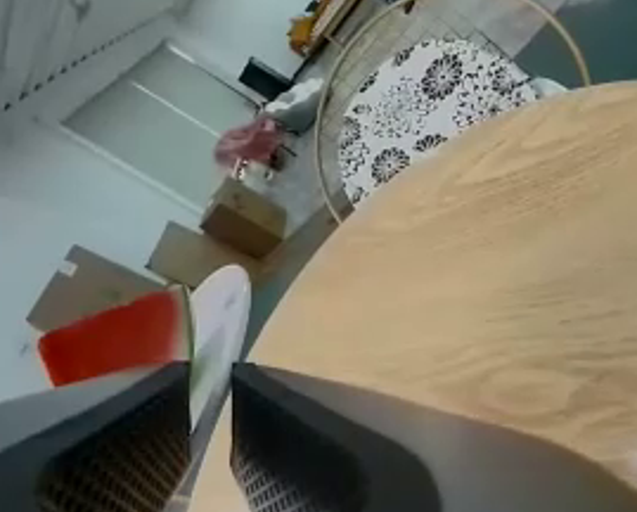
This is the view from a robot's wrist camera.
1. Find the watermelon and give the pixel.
(103, 342)
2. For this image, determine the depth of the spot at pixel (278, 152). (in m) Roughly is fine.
4.5
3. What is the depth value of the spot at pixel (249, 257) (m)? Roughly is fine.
3.4
